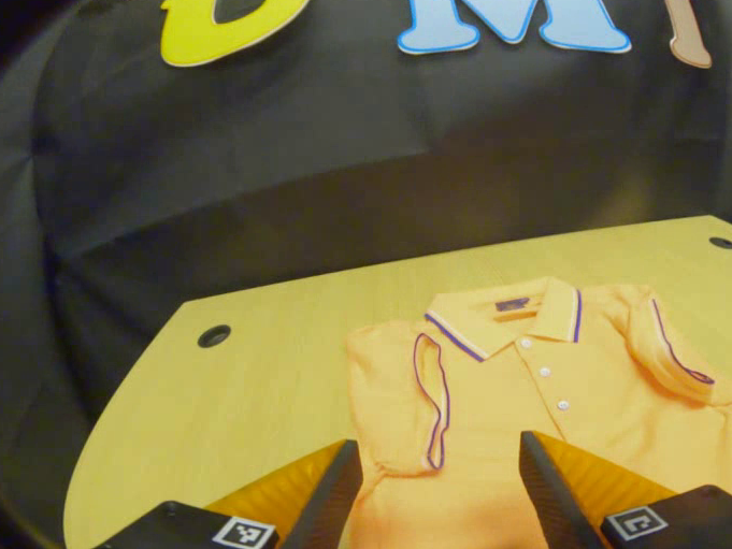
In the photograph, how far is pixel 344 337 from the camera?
396 mm

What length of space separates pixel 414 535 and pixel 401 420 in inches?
4.17

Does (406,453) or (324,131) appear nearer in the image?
(406,453)

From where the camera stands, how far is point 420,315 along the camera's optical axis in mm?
405

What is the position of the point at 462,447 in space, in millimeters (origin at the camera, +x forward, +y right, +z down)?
(211, 65, 142)

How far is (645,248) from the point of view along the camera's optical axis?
411 mm

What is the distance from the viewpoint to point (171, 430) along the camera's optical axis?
0.948ft

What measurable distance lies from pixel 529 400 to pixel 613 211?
474mm

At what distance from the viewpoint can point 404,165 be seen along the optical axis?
0.493m

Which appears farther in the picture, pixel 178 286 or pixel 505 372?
pixel 178 286

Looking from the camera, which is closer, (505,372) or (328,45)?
(505,372)

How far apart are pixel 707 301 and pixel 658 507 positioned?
0.397 m

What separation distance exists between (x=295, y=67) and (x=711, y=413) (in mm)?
693

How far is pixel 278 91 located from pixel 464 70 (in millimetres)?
284

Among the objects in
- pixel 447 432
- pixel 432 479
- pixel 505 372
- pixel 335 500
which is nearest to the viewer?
pixel 335 500

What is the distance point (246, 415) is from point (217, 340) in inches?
7.34

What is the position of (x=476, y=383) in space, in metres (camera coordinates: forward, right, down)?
(0.269, 0.092, 0.106)

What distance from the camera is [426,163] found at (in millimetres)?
488

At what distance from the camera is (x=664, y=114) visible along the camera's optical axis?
1.241ft

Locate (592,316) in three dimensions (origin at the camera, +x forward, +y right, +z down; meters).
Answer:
(0.293, 0.229, 0.047)

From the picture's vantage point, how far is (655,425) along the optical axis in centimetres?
15.9

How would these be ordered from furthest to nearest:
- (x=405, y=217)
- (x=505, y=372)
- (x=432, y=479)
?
1. (x=405, y=217)
2. (x=505, y=372)
3. (x=432, y=479)

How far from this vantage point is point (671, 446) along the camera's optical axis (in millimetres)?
136
